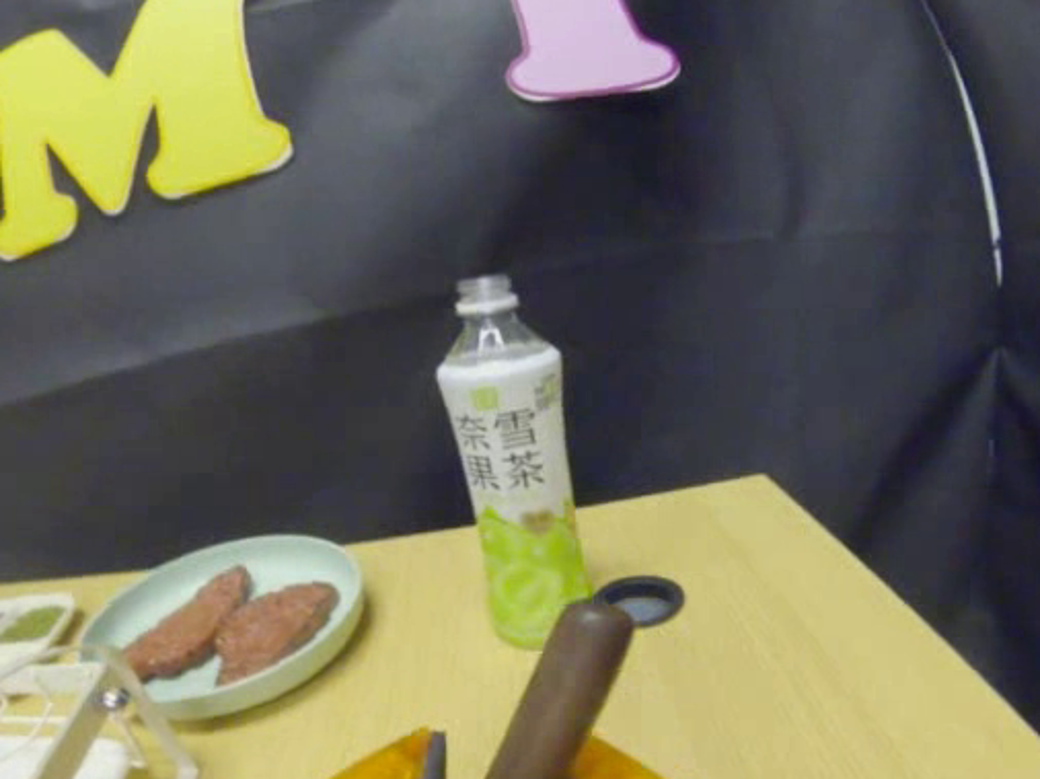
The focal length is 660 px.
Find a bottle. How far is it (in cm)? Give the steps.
Location: (500, 371)
Opposite edges: (462, 472), (565, 450)
Apparent size = √((565 - 462)² + (472 - 450)²) = 105 px
True size ≈ 5.0 cm
Distance = focal length × true size / apparent size = 660 × 5.0 / 105 = 31.4 cm
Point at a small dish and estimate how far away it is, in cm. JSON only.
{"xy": [280, 555], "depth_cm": 49.4}
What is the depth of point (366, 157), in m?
0.51
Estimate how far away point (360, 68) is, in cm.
47.9
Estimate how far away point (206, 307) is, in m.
0.55
